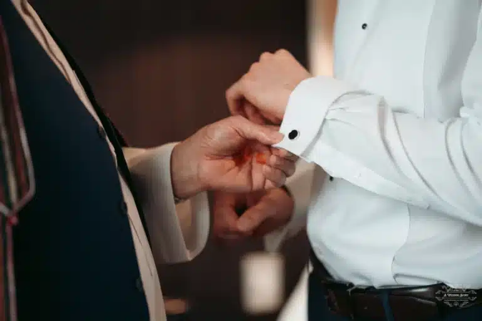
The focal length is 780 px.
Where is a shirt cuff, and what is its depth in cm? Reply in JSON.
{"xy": [309, 112], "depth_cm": 91.2}
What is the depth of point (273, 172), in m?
1.000
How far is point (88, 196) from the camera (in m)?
0.877
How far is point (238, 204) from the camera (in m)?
1.167
